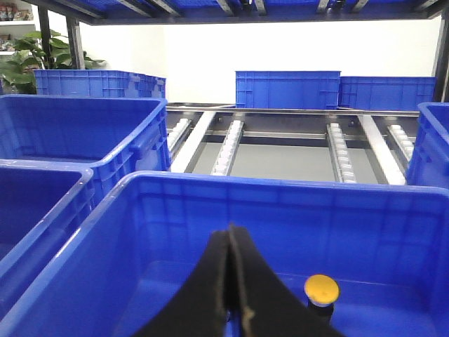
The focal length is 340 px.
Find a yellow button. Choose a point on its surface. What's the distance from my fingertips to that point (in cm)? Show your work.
Where the fingertips would meet: at (231, 255), depth ~ 11.7 cm
Yellow button: at (321, 289), depth ~ 40.6 cm
Ahead = object depth - fingertip depth = 40.6 - 11.7 = 28.9 cm
Right of the fingertips ~ 11.3 cm
Down from the fingertips ~ 11.9 cm
Straight-line distance = sqrt(ahead**2 + right**2 + down**2) = sqrt(28.9**2 + 11.3**2 + 11.9**2) = 33.2 cm
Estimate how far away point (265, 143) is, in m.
1.116
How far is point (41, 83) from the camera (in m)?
1.587
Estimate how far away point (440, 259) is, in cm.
43.2
